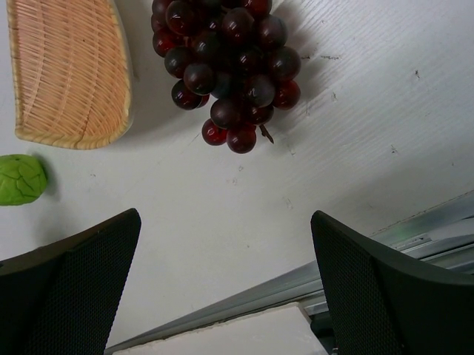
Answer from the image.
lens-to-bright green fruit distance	378 mm
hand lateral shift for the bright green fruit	276 mm left
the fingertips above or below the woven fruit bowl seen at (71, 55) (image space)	Below
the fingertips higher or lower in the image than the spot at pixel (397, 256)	Higher
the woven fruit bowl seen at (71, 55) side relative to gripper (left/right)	Left
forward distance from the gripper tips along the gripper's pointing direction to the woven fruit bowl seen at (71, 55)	214 mm
